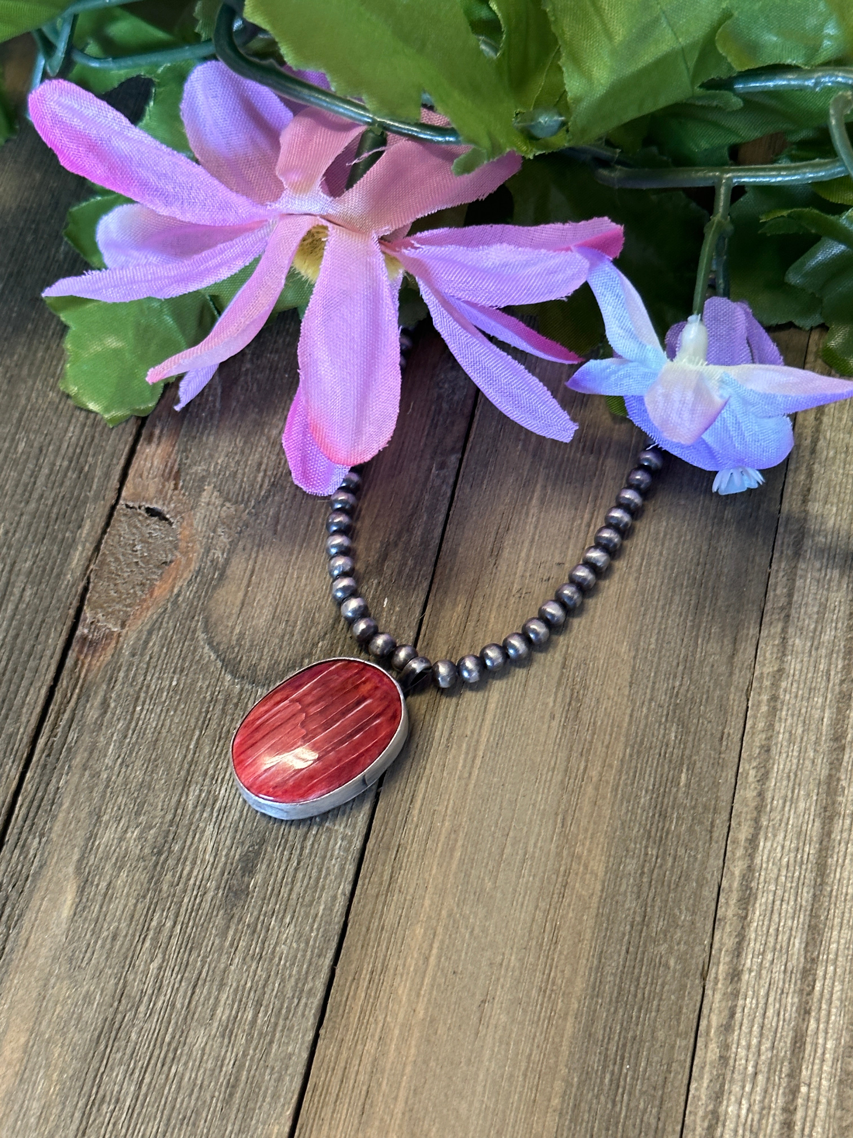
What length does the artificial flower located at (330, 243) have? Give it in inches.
~4.3 inches.
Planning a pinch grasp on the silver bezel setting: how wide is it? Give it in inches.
~1.1 inches.
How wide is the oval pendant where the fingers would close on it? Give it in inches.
~1.1 inches.
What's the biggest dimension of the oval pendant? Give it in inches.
~1.6 inches.
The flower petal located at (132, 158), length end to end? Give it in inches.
~1.9 inches.
